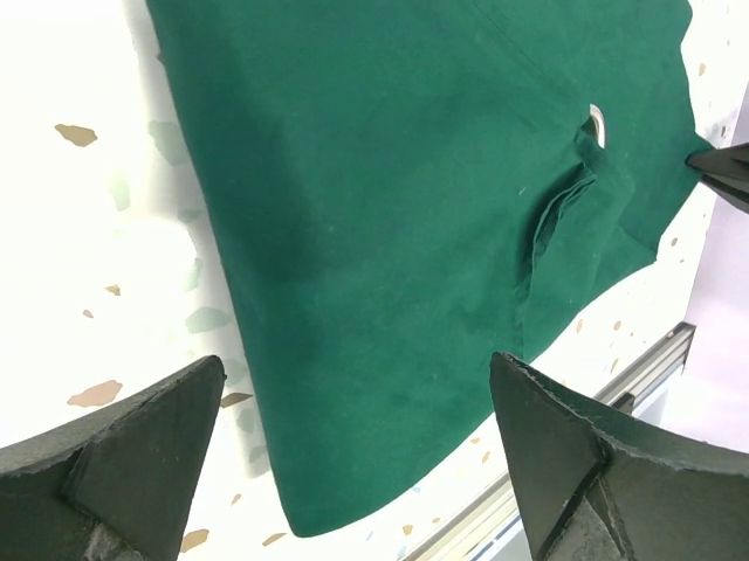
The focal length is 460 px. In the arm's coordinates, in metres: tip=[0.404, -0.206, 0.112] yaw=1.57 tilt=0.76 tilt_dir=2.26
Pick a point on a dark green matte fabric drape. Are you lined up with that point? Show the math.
Dark green matte fabric drape: at (419, 213)
Spot straight below the gripper: (288, 307)
Error right in the image ≈ 0.069 m
Error up in the image ≈ 0.029 m
Image right, in the arm's axes = (cos(yaw), sin(yaw)) = (cos(1.57), sin(1.57)) = (0.001, 1.000)
Image up, in the arm's axes = (-sin(yaw), cos(yaw)) = (-1.000, 0.001)
Move = error right × image right + error up × image up = 0.069 × (0.001, 1.000) + 0.029 × (-1.000, 0.001) = (-0.029, 0.069) m
Target = tip + move = (0.404, -0.206) + (-0.029, 0.069) = (0.375, -0.137) m
Length of the move = √((-0.029)² + 0.069²) = 0.075 m
Lined up (within 0.02 m)? 0.075 ≥ 0.02, so no
